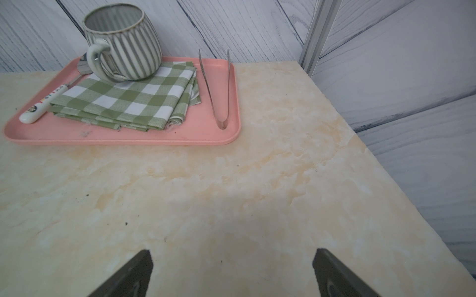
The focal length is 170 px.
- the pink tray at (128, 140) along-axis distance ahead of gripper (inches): 5.5
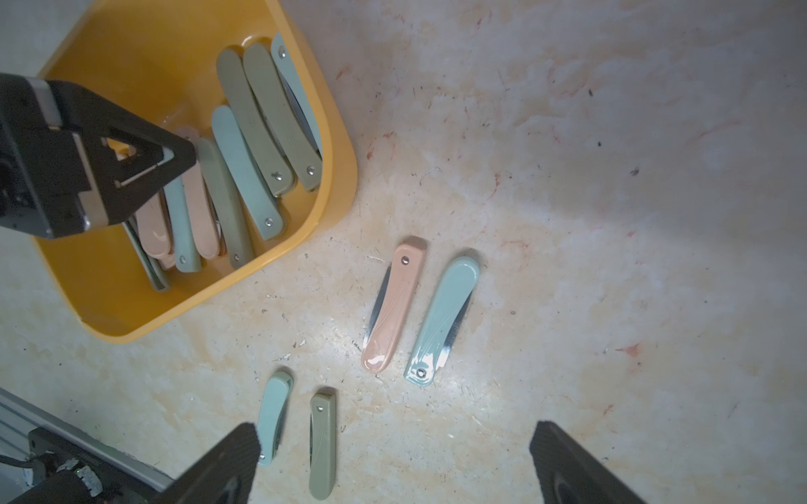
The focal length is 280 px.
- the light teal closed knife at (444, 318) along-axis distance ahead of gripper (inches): 4.0
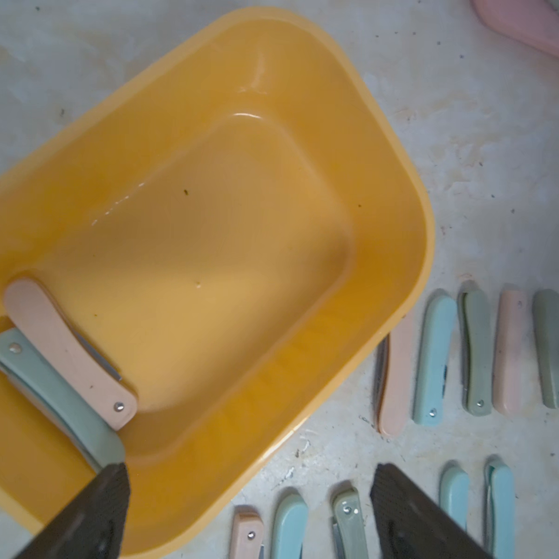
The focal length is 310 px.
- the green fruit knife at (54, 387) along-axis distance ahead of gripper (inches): 2.8
